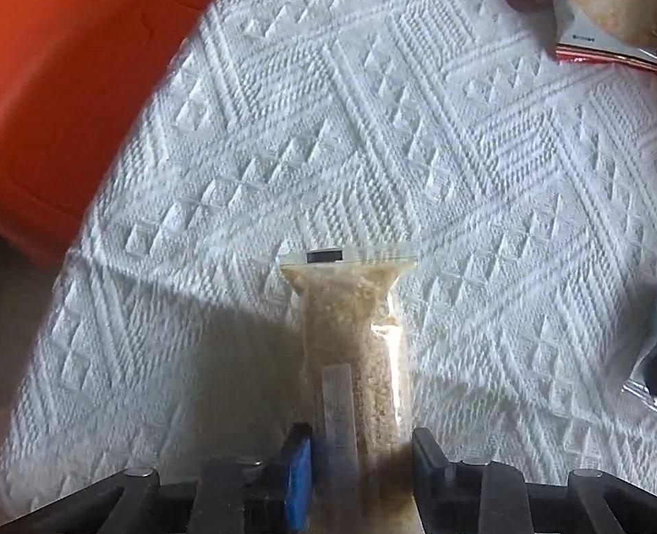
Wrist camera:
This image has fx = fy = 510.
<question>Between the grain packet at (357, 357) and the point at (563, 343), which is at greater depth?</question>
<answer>The point at (563, 343)</answer>
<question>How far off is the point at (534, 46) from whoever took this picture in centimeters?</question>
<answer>~22.5 centimeters</answer>
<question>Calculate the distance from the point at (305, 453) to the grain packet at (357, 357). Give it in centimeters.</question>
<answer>~3.0 centimeters</answer>
